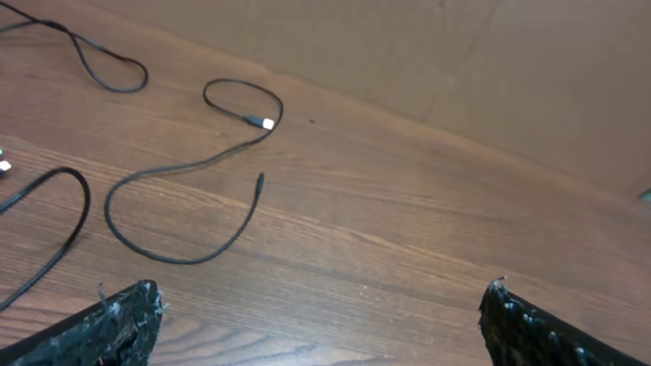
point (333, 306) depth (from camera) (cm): 37.7
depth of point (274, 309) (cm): 35.1
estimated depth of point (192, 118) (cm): 50.9
